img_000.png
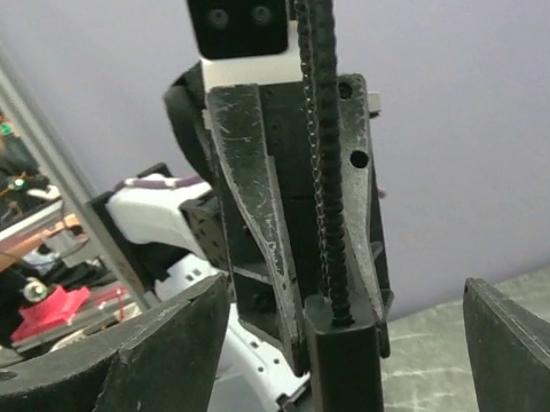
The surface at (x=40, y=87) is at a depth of 737 millimetres.
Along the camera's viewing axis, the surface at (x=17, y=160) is 1558 millimetres out.
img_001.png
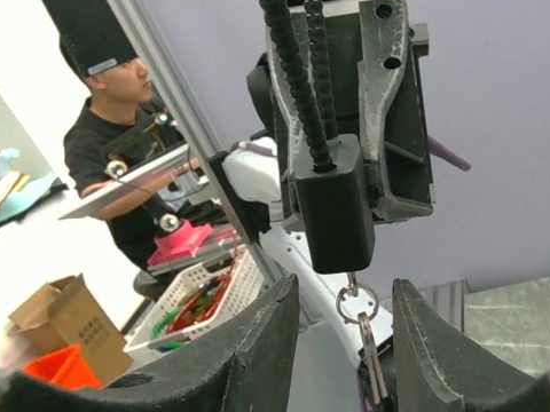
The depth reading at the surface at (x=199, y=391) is 66 millimetres.
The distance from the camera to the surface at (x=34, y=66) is 3062 millimetres.
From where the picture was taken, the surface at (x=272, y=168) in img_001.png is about 491 millimetres away.
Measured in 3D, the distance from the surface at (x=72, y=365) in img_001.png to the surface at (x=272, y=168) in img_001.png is 2307 millimetres.
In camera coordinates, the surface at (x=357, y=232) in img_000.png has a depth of 188 millimetres.
